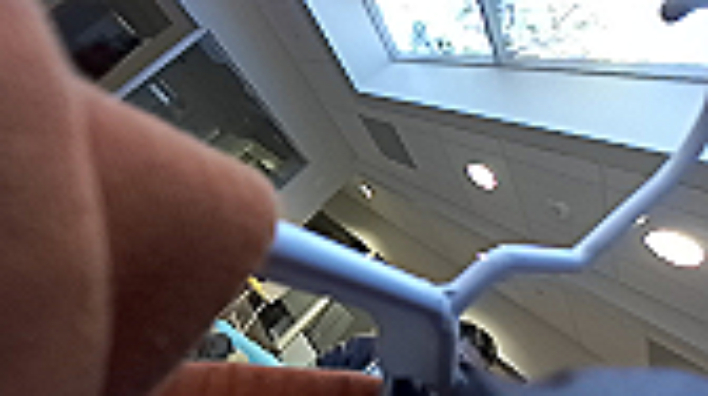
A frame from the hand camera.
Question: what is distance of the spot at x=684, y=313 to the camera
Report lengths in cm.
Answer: 209.0 centimeters

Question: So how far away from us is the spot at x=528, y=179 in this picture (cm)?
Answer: 234.4 centimeters

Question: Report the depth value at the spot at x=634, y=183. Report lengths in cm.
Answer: 174.2 centimeters

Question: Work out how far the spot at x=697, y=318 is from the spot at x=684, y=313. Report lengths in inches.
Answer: 2.1 inches

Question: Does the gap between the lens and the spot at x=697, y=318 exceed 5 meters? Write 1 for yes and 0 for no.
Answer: 0

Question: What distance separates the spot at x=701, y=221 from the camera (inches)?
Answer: 64.2 inches

